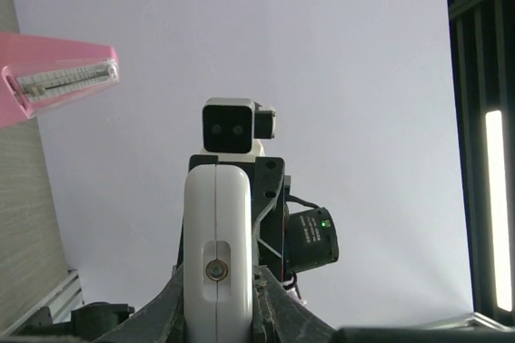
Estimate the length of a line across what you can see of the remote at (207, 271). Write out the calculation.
Actual span ≈ 1.7 cm
Edges: (183, 271), (251, 271)
Span in pixels = 251 - 183 = 68 px
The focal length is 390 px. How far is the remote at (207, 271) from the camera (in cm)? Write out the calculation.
Distance from the camera = focal length * actual span / span in pixels = 390 * 1.7 / 68 = 9.8 cm
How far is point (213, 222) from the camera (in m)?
0.10
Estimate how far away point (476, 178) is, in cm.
246.6
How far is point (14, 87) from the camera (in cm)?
51.0
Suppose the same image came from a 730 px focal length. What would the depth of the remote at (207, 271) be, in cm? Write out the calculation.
Distance from the camera = focal length * actual span / span in pixels = 730 * 1.7 / 68 = 18.2 cm
